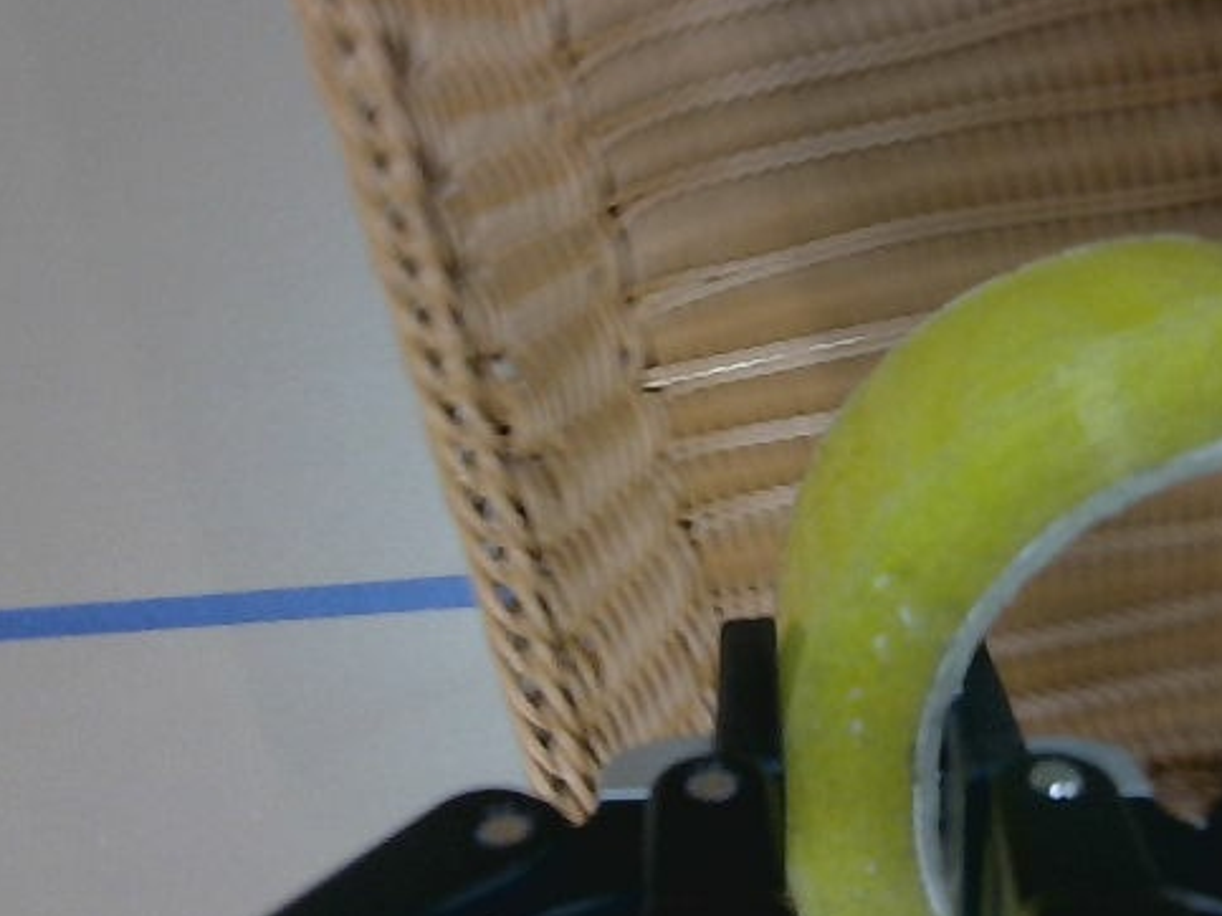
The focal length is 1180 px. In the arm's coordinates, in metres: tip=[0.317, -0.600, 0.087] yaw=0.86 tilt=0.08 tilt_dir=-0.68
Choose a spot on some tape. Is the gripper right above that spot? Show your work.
Tape: at (1099, 378)
Where the gripper would land: (854, 688)
Gap right in the picture ≈ 0.021 m
Gap up in the picture ≈ 0.054 m
Picture right, in the arm's axes = (cos(yaw), sin(yaw)) = (cos(0.86), sin(0.86)) = (0.652, 0.758)
Picture up, in the arm's axes = (-sin(yaw), cos(yaw)) = (-0.758, 0.652)
Move = gap right × picture right + gap up × picture up = 0.021 × (0.652, 0.758) + 0.054 × (-0.758, 0.652) = (-0.027, 0.051) m
Target = tip + move = (0.317, -0.600) + (-0.027, 0.051) = (0.290, -0.549) m
Distance to move = √((-0.027)² + 0.051²) = 0.058 m
Lined up (within 0.02 m)? 0.058 ≥ 0.02, so no
